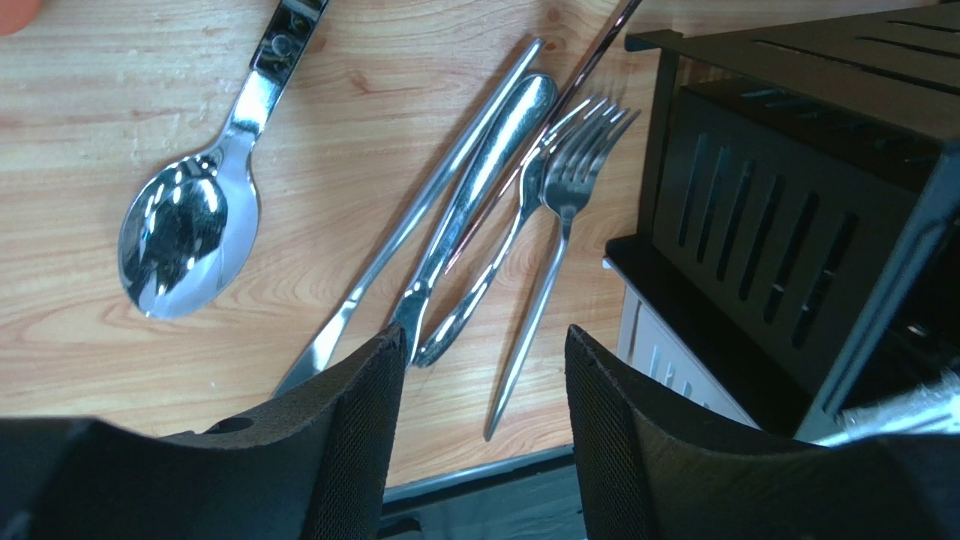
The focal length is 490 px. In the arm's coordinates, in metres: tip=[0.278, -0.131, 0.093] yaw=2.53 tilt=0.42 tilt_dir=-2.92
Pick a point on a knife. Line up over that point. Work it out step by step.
Knife: at (473, 208)
Spot straight below the gripper: (430, 215)
Error right in the image ≈ 0.020 m
Error up in the image ≈ 0.002 m
Image right, in the arm's axes = (cos(yaw), sin(yaw)) = (cos(2.53), sin(2.53)) = (-0.819, 0.574)
Image up, in the arm's axes = (-sin(yaw), cos(yaw)) = (-0.574, -0.819)
Move = error right × image right + error up × image up = 0.020 × (-0.819, 0.574) + 0.002 × (-0.574, -0.819) = (-0.018, 0.010) m
New position = tip + move = (0.278, -0.131) + (-0.018, 0.010) = (0.260, -0.121) m
Length of the move = √((-0.018)² + 0.010²) = 0.021 m
Lined up already (within 0.02 m)? 0.021 ≥ 0.02, so no
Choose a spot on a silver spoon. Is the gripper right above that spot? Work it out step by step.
Silver spoon: at (175, 242)
Spot straight below the gripper: (430, 215)
Error right in the image ≈ -0.095 m
Error up in the image ≈ 0.014 m (measured in the arm's xy plane; from this camera angle, the point appears below the landing spot)
Image right, in the arm's axes = (cos(yaw), sin(yaw)) = (cos(2.53), sin(2.53)) = (-0.819, 0.574)
Image up, in the arm's axes = (-sin(yaw), cos(yaw)) = (-0.574, -0.819)
Move = error right × image right + error up × image up = -0.095 × (-0.819, 0.574) + 0.014 × (-0.574, -0.819) = (0.070, -0.066) m
New position = tip + move = (0.278, -0.131) + (0.070, -0.066) = (0.348, -0.197) m
Length of the move = √(0.070² + (-0.066)²) = 0.096 m
Lined up (within 0.02 m)? 0.096 ≥ 0.02, so no
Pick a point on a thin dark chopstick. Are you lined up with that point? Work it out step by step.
Thin dark chopstick: at (592, 62)
Spot straight below the gripper: (430, 215)
Error right in the image ≈ 0.070 m
Error up in the image ≈ 0.062 m
Image right, in the arm's axes = (cos(yaw), sin(yaw)) = (cos(2.53), sin(2.53)) = (-0.819, 0.574)
Image up, in the arm's axes = (-sin(yaw), cos(yaw)) = (-0.574, -0.819)
Move = error right × image right + error up × image up = 0.070 × (-0.819, 0.574) + 0.062 × (-0.574, -0.819) = (-0.093, -0.011) m
New position = tip + move = (0.278, -0.131) + (-0.093, -0.011) = (0.185, -0.142) m
Length of the move = √((-0.093)² + (-0.011)²) = 0.094 m
Lined up (within 0.02 m)? 0.094 ≥ 0.02, so no
